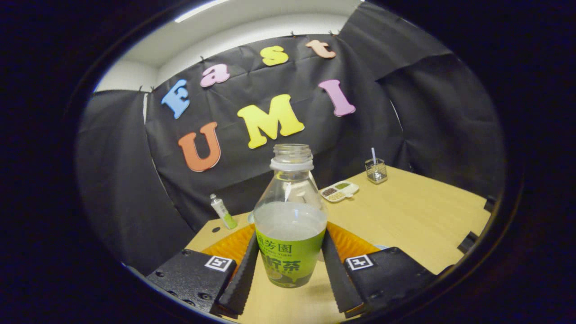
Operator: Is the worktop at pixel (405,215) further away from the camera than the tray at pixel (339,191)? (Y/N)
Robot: N.
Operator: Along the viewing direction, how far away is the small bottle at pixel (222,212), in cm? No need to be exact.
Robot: 58 cm.
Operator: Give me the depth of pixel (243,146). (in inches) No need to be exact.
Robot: 32 in.
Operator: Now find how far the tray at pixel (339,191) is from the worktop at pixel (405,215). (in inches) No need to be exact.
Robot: 14 in.
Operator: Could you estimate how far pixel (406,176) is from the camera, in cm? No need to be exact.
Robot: 52 cm.
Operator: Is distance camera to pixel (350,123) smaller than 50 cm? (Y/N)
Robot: N.
